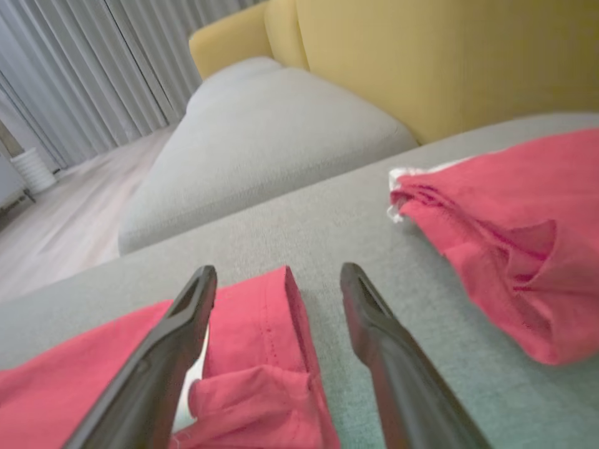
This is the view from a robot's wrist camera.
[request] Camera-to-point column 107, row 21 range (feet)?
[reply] 9 feet.
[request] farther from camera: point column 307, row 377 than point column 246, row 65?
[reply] No.
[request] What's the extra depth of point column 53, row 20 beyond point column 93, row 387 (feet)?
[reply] 8 feet.
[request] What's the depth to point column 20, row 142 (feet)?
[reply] 9 feet.
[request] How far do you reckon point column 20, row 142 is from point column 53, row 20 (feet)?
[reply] 4 feet.
